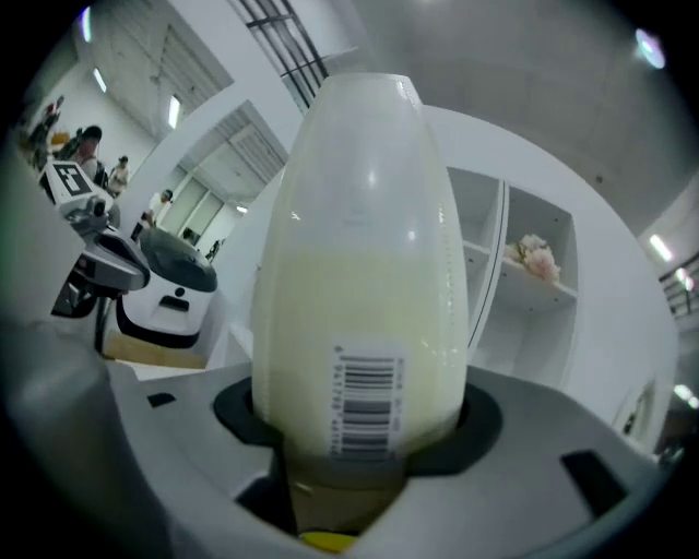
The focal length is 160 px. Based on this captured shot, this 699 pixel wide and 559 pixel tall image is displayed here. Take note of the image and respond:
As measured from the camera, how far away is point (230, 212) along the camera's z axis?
4.752 metres

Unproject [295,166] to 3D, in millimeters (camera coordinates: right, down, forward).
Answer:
(-30, -59, 76)

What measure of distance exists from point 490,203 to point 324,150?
67.8cm

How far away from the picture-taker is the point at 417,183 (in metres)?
0.074

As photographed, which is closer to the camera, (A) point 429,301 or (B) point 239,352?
(A) point 429,301

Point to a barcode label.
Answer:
(366, 399)

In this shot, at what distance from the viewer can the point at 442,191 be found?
7.5 cm

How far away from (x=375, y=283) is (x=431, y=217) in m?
0.043

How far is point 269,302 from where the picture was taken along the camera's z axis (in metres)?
0.064

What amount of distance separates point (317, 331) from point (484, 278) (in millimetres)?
405

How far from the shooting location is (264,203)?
1255mm

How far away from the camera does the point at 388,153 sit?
77mm

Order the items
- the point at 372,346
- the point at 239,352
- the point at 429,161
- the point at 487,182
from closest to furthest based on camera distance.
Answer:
the point at 372,346 < the point at 429,161 < the point at 487,182 < the point at 239,352

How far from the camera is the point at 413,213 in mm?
70

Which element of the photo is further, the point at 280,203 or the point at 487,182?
the point at 487,182

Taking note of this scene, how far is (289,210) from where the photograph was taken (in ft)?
0.233

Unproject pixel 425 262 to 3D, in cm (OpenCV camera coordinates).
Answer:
(3.0, -0.6, 6.4)

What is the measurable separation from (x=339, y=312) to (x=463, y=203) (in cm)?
72.2
